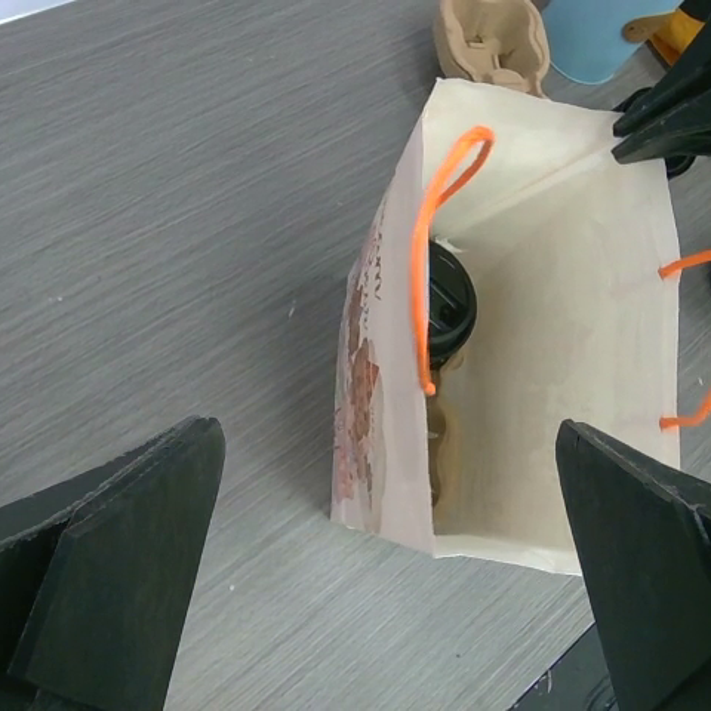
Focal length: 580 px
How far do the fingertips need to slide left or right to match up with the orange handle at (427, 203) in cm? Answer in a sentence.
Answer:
Measured left/right from the fingertips, the orange handle at (427, 203) sits 1.5 cm to the right.
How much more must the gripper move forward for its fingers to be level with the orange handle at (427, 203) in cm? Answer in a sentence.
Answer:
In the gripper's forward direction, the gap from the tips to the orange handle at (427, 203) measures 12.5 cm.
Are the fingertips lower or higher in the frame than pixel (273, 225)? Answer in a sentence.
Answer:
The fingertips are lower in the frame.
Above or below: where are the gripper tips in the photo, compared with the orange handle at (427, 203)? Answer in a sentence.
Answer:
The gripper tips appear below the orange handle at (427, 203) in the photo.
